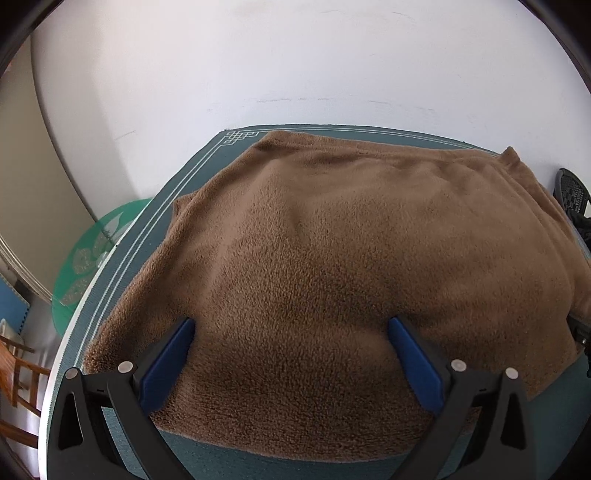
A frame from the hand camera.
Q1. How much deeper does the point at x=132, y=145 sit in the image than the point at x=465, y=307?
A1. 0.369 meters.

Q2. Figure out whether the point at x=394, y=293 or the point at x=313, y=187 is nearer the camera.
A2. The point at x=394, y=293.

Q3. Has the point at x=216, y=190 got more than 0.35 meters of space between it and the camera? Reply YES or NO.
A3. NO.

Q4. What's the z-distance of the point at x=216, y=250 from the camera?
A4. 0.132 meters.

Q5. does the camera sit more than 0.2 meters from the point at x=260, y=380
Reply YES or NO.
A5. NO.

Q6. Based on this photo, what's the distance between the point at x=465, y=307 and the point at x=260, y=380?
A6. 0.111 meters.

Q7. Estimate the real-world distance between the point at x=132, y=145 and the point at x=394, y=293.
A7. 0.686 meters.

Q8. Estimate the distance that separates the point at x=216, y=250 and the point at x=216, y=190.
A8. 0.060 meters.

